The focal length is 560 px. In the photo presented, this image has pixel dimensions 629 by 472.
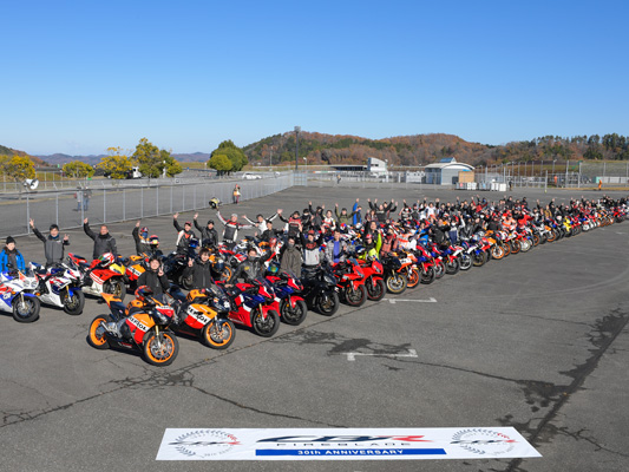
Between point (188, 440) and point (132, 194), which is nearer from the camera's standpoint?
point (188, 440)

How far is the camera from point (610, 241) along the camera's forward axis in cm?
2797

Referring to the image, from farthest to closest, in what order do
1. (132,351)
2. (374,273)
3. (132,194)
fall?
(132,194) > (374,273) > (132,351)

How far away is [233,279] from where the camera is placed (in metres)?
11.2

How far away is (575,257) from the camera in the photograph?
883 inches

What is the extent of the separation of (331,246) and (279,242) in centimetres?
209

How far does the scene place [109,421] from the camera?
707 cm

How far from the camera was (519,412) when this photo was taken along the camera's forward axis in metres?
7.81

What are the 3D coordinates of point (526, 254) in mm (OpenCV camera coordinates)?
(8705, 751, 23216)

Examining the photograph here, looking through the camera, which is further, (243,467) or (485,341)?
(485,341)

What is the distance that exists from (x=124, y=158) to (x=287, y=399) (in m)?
77.5

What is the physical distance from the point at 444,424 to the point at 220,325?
448 centimetres

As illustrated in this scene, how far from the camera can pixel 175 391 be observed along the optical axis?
8184mm

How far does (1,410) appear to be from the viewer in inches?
288

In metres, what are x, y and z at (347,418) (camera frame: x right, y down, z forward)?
(0.44, 2.41, 7.44)

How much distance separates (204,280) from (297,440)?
17.6 feet

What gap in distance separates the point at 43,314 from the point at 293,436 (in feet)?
24.6

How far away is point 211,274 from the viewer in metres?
15.1

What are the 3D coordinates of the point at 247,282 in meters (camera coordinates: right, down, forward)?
(-1.34, 0.93, 11.22)

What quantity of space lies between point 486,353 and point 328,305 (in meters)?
3.70

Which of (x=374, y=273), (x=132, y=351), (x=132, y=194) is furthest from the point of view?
(x=132, y=194)

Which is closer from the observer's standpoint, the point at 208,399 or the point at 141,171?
the point at 208,399

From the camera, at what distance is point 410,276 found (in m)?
16.0
